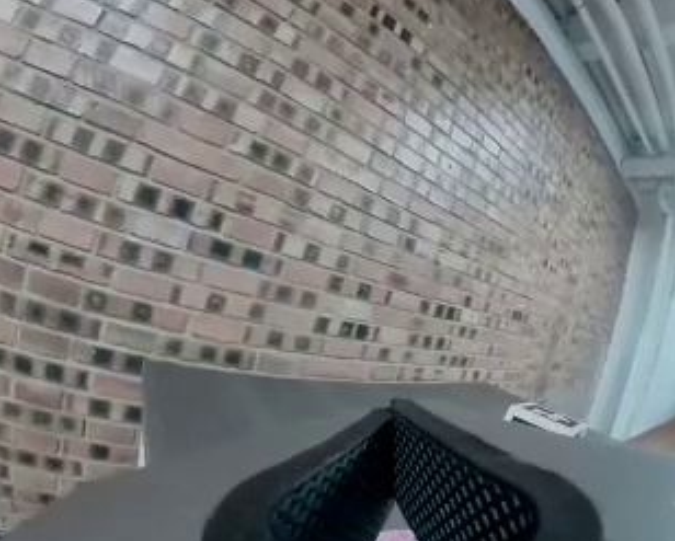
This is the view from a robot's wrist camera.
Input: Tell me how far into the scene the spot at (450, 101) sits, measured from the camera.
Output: 100.9 cm
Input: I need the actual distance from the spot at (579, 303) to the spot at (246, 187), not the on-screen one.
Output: 216.3 cm
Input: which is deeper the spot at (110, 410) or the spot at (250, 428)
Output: the spot at (110, 410)
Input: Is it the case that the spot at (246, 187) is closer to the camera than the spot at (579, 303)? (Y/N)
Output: Y
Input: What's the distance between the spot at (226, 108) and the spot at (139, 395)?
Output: 69.6 cm
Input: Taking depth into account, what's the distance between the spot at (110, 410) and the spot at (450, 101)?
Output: 133.9 cm
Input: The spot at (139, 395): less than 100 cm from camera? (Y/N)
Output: Y
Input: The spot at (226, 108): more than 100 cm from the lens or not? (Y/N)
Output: N
